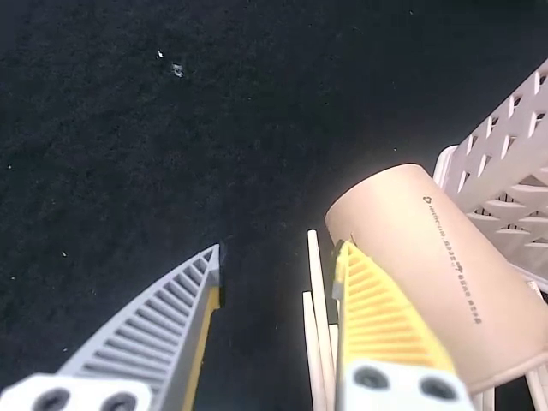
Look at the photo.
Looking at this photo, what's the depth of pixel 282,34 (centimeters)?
26.7 cm
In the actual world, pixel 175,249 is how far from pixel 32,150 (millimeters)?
93 mm
